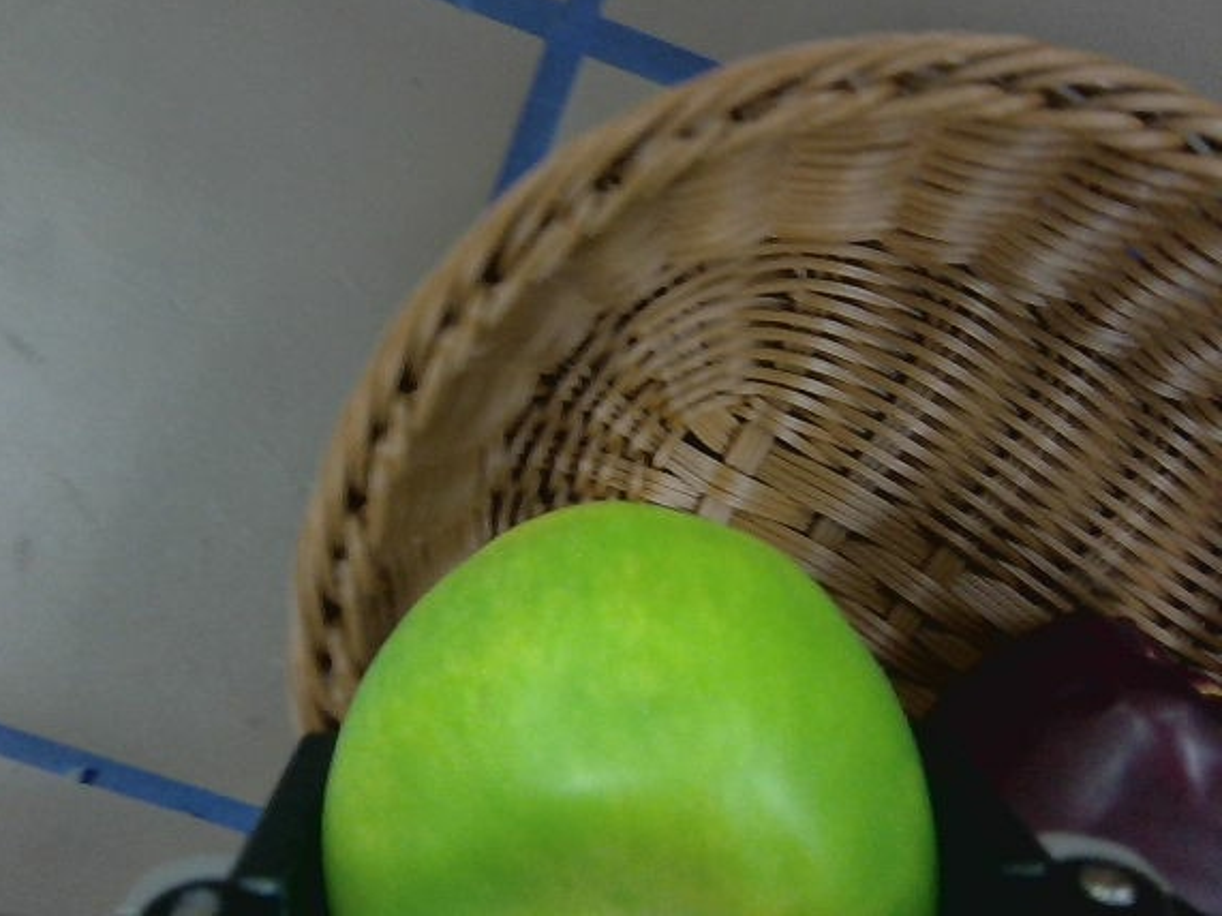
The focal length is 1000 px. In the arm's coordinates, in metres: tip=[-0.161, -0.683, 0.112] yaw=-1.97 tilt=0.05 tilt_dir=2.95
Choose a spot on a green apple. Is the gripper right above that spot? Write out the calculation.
Green apple: at (628, 726)
Where the gripper would land: (614, 760)
Gap right in the image ≈ 0.000 m
Gap up in the image ≈ 0.020 m
Image right, in the arm's axes = (cos(yaw), sin(yaw)) = (cos(-1.97), sin(-1.97)) = (-0.389, -0.921)
Image up, in the arm's axes = (-sin(yaw), cos(yaw)) = (0.921, -0.389)
Move = gap right × image right + gap up × image up = 0.000 × (-0.389, -0.921) + 0.020 × (0.921, -0.389) = (0.018, -0.008) m
New position = tip + move = (-0.161, -0.683) + (0.018, -0.008) = (-0.143, -0.691) m
Length of the move = √(0.018² + (-0.008)²) = 0.01970 m
Lined up (within 0.02 m)? 0.01970 < 0.02, so yes
